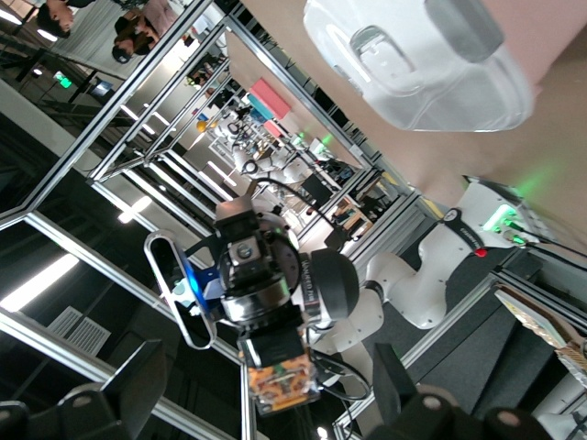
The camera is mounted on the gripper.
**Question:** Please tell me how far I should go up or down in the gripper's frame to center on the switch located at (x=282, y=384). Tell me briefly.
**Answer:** It's 12.7 centimeters down in the gripper's frame.

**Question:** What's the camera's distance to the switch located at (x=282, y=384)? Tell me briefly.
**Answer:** Depth: 35.8 centimeters.

